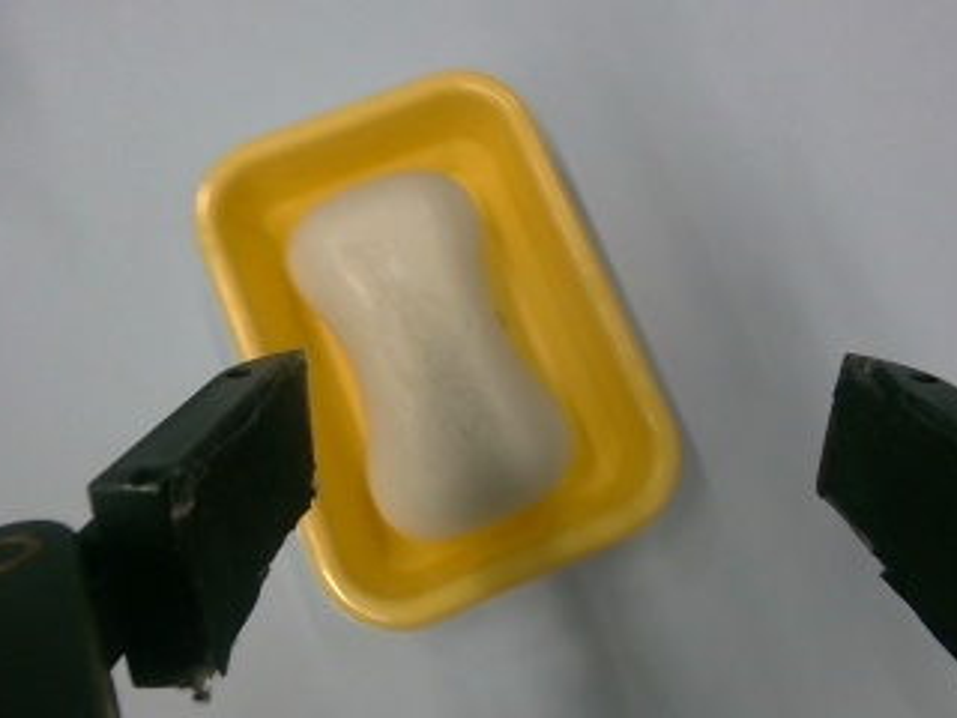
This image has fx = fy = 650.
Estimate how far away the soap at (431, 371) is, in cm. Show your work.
Actual size ≈ 8.9 cm
Edges: (352, 187), (495, 520)
Size in pixels = sqrt((495 - 352)^2 + (520 - 187)^2) = 362 px
Depth = focal length * actual size / size in pixels = 650 * 8.9 / 362 = 16.0 cm
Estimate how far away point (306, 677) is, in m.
0.182
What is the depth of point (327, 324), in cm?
16.6
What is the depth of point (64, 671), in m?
0.048
